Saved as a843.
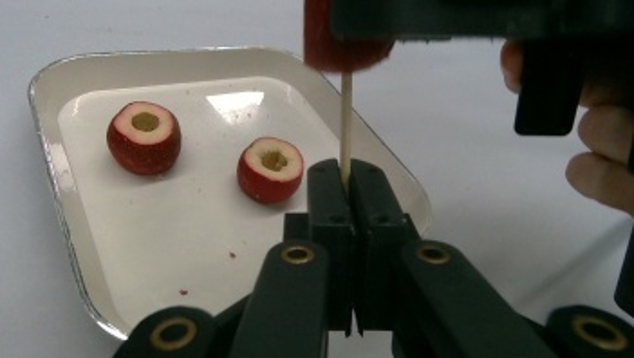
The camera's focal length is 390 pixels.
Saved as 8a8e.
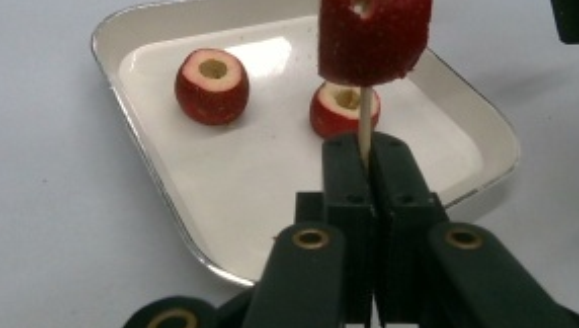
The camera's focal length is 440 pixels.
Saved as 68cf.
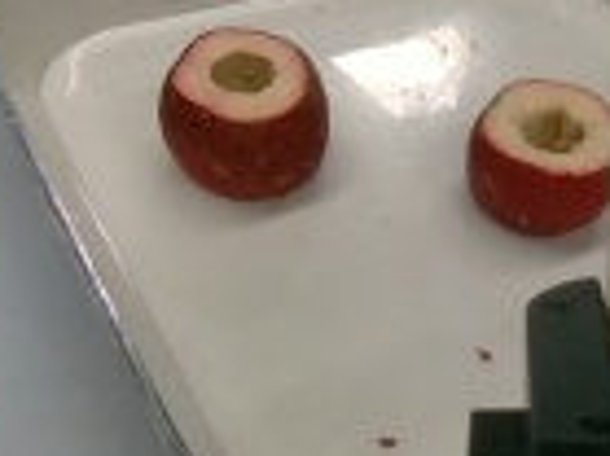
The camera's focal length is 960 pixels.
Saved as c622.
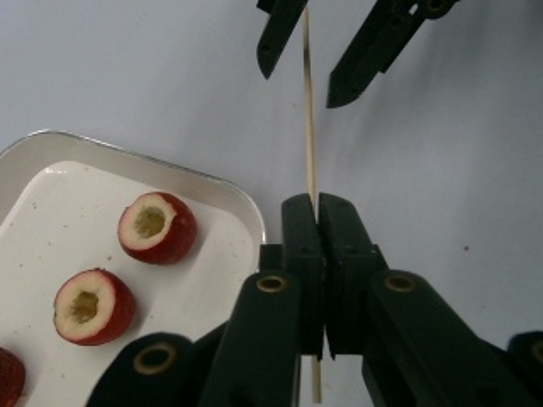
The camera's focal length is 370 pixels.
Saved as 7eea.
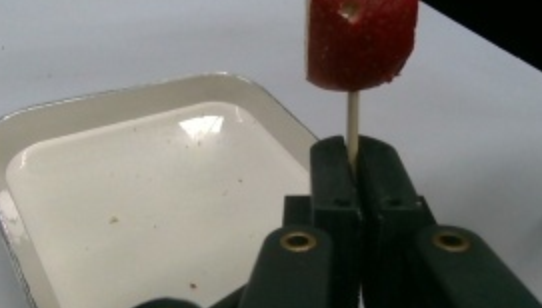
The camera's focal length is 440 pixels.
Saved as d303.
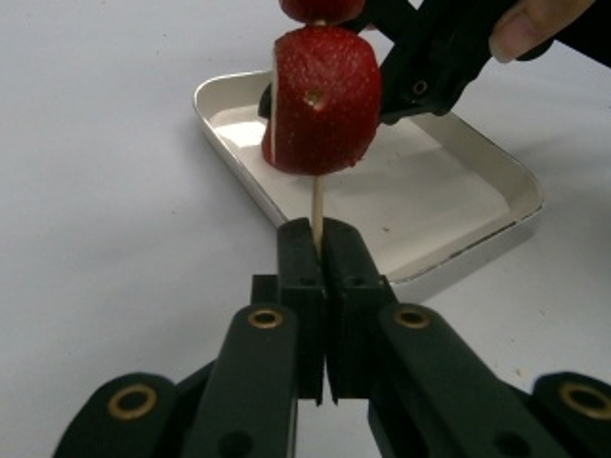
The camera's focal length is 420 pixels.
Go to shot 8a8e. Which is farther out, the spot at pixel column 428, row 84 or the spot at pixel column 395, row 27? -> The spot at pixel column 428, row 84
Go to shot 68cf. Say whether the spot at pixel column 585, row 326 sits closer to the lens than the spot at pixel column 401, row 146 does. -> Yes
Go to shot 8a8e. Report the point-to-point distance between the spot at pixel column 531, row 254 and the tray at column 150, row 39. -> 19.3 cm
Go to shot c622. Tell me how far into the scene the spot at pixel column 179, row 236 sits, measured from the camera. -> 15.0 cm
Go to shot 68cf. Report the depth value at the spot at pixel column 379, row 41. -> 22.0 cm
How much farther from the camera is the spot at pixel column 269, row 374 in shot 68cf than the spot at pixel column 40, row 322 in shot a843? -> 3.6 cm
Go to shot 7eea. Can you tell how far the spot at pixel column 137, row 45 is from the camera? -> 31.9 cm
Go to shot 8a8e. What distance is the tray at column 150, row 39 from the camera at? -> 21.0 cm
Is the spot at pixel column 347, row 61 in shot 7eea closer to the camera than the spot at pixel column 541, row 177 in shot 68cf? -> Yes
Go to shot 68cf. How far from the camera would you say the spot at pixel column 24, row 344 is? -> 16.5 cm
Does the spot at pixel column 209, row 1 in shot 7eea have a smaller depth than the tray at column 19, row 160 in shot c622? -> No
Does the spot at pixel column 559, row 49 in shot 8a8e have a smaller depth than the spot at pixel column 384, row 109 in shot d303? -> No
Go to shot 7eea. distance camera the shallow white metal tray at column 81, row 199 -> 20.5 cm
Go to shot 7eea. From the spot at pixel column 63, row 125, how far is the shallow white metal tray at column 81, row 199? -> 4.8 cm
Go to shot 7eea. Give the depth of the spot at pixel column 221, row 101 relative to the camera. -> 27.9 cm
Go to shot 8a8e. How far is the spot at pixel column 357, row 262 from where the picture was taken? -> 7.3 cm
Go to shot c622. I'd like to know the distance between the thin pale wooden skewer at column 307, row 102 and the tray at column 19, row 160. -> 14.9 cm
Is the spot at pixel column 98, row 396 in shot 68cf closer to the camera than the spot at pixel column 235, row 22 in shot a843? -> Yes
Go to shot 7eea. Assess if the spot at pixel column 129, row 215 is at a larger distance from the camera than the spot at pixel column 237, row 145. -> No
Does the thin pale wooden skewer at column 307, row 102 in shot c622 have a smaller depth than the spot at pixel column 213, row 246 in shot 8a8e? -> No
